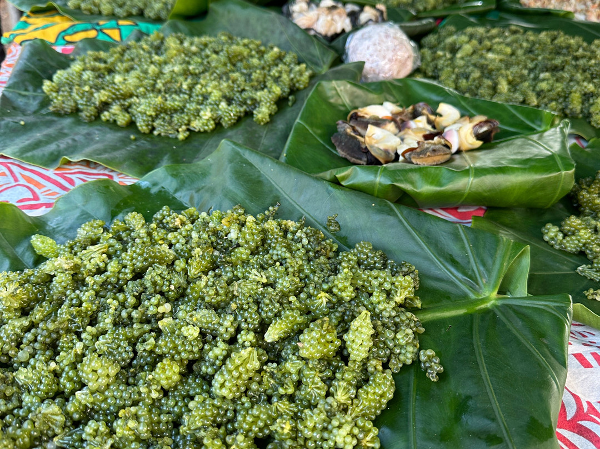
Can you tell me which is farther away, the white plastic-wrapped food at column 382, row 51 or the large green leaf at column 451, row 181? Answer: The white plastic-wrapped food.
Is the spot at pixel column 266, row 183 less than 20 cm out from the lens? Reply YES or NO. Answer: NO.
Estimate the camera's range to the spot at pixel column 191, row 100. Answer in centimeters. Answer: 62.1 cm.
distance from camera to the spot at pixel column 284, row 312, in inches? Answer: 15.7 in.
